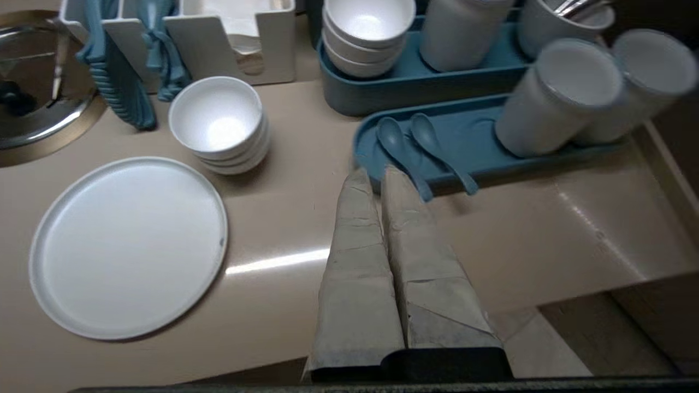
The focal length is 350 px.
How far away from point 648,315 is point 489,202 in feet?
3.810

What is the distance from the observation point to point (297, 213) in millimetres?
507

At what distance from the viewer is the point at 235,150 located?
0.425 meters

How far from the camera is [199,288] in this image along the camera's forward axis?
441 mm

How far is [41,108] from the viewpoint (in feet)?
1.703

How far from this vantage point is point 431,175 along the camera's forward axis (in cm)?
48.2

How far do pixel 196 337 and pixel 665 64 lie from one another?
2.180 ft

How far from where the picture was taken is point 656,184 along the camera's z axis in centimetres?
54.2

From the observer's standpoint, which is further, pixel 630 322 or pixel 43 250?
pixel 630 322

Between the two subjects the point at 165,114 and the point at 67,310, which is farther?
the point at 165,114

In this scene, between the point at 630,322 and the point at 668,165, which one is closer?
the point at 668,165

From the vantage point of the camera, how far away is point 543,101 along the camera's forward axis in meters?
0.418

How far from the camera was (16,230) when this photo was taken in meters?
0.456

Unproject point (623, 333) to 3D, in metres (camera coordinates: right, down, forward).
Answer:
(1.037, 0.521, 1.338)

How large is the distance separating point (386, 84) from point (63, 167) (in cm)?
47.4

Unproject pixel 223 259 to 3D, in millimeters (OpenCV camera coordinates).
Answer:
(-170, 81, 460)

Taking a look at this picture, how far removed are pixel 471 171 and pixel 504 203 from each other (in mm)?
80
